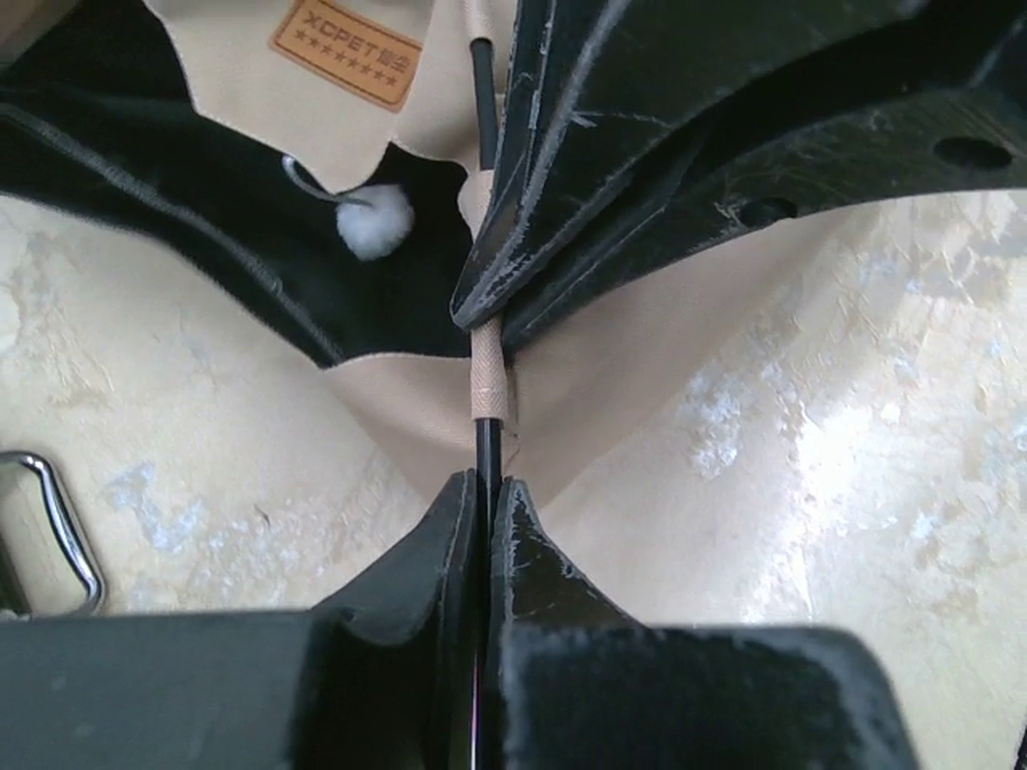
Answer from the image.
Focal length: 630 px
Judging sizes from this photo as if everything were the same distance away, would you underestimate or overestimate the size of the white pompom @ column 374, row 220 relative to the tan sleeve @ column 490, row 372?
underestimate
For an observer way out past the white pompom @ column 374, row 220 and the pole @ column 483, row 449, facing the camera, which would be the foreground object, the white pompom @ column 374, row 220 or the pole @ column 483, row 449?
the white pompom
